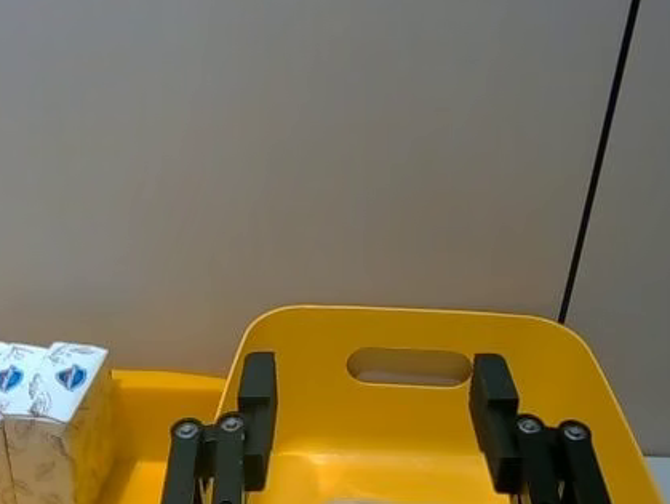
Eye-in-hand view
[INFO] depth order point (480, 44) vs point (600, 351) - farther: point (600, 351)
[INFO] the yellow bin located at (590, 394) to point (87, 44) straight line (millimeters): 330
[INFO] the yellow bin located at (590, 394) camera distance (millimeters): 353
